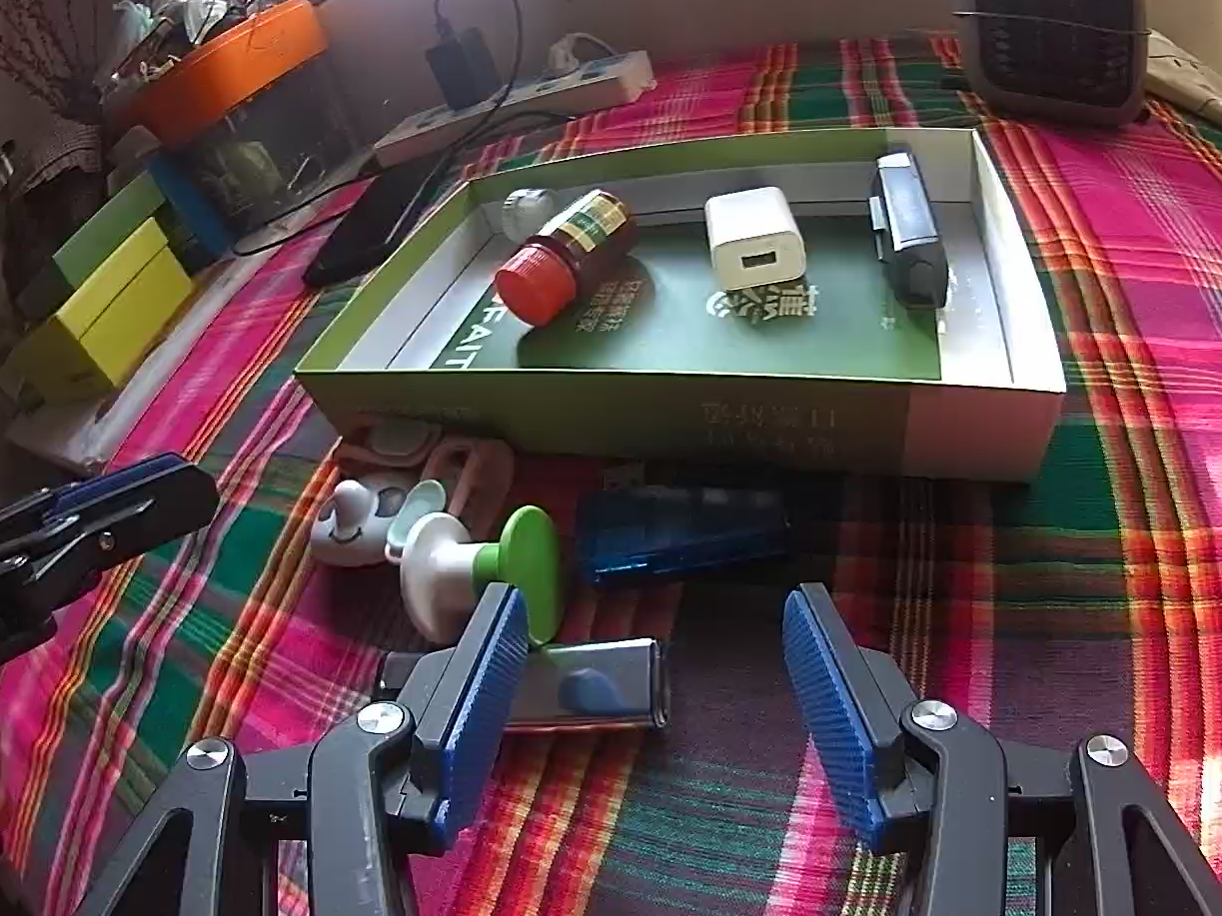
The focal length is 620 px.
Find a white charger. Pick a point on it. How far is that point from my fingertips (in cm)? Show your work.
Where the fingertips would meet: pixel (655, 612), depth ≈ 12.9 cm
White charger: pixel (752, 240), depth ≈ 20.2 cm
Ahead = object depth - fingertip depth = 20.2 - 12.9 = 7.3 cm
Right of the fingertips ≈ 3.4 cm
Down from the fingertips ≈ -10.6 cm
Distance = sqrt(ahead^2 + right^2 + down^2) = sqrt(7.3^2 + 3.4^2 + (-10.6)^2) = 13.3 cm
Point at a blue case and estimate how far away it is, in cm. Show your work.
Position in the image: (680, 537)
Edges: (574, 542), (784, 512)
Apparent span = sqrt((784 - 574)^2 + (542 - 512)^2) = 212 px
True span ≈ 5.2 cm
Depth = focal length * true span / apparent span = 620 * 5.2 / 212 = 15.2 cm
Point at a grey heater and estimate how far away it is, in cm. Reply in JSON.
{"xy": [1050, 18], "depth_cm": 21.7}
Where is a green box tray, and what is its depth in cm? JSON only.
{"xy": [755, 413], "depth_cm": 14.7}
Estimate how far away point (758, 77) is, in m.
0.389
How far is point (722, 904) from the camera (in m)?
0.098
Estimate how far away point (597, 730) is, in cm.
12.6
